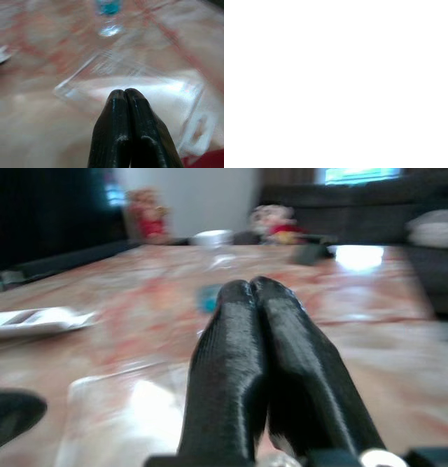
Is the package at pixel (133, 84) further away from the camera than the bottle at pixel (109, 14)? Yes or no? No.
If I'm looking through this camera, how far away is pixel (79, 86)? 0.214 m.
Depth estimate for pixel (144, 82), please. 0.204 m.
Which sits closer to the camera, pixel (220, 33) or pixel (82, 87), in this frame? Pixel (82, 87).
